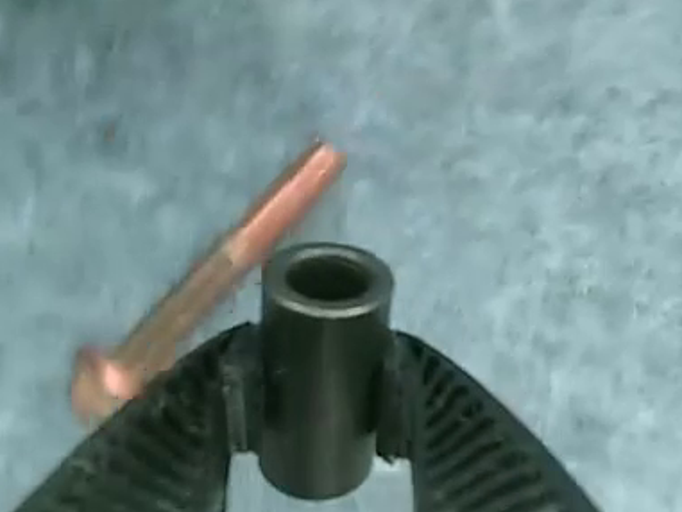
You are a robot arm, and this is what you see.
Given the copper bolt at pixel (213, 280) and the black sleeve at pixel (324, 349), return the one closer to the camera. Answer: black sleeve
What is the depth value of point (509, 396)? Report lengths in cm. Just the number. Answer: 17.2
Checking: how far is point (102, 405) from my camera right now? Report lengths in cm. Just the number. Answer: 16.9
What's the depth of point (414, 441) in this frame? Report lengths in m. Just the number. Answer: 0.103
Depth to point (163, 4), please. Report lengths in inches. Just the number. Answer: 6.7
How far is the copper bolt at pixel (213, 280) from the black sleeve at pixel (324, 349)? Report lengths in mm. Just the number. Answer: 65
